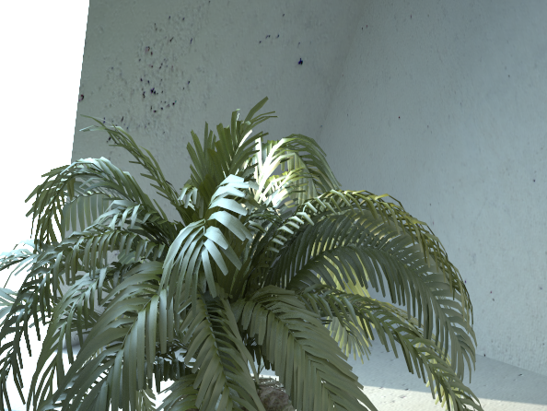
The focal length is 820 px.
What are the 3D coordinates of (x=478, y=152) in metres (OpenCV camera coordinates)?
(0.60, -0.15, 2.34)

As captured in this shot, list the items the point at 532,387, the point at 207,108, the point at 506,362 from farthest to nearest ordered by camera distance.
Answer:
the point at 207,108 → the point at 506,362 → the point at 532,387

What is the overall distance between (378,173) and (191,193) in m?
1.31

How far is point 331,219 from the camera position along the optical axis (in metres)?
1.62

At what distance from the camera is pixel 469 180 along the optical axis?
2398 mm

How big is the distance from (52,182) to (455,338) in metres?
0.86

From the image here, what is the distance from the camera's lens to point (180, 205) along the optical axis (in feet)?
5.53

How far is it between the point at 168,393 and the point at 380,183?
96 cm

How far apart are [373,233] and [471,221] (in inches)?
35.9

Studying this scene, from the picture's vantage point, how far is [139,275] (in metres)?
1.41

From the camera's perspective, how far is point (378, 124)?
107 inches

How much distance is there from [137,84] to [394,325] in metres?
1.20

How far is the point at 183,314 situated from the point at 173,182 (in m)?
1.44

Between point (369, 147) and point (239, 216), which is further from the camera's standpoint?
point (369, 147)

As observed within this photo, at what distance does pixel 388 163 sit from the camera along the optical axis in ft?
8.87

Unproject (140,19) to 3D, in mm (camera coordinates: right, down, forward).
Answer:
(-362, -508, 2257)

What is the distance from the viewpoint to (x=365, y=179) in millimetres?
2827

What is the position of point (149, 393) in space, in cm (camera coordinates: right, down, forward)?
(-28, 42, 189)

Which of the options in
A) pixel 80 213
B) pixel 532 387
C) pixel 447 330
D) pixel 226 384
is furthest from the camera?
pixel 532 387

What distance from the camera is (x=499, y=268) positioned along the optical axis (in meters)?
2.36

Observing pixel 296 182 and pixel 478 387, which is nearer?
pixel 296 182

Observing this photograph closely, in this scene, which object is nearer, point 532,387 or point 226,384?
point 226,384

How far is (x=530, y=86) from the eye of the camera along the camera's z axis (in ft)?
7.00
